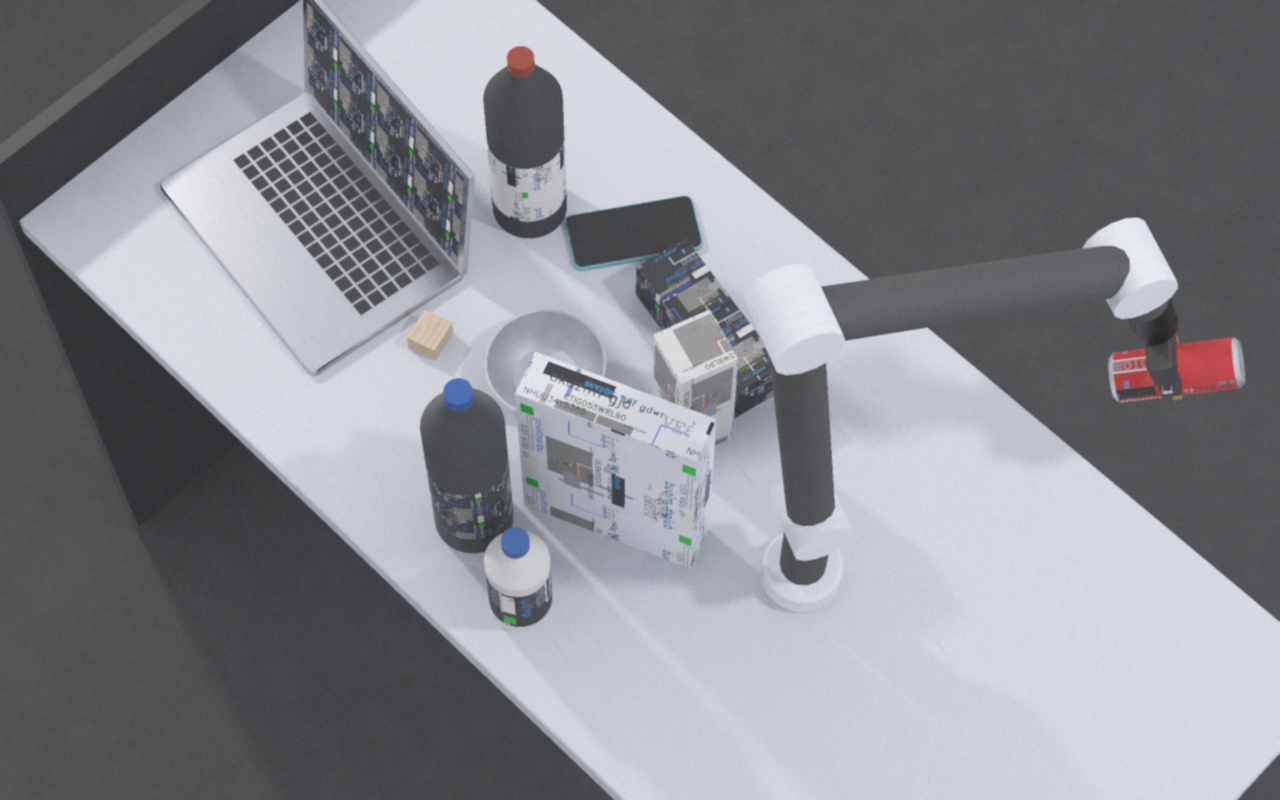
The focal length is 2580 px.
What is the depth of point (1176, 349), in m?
2.630
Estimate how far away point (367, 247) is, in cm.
299.5
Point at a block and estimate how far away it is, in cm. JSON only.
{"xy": [430, 335], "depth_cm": 293.1}
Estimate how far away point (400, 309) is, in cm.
296.0
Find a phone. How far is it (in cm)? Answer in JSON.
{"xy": [631, 232], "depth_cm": 301.2}
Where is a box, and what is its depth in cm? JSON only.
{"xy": [697, 370], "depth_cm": 272.2}
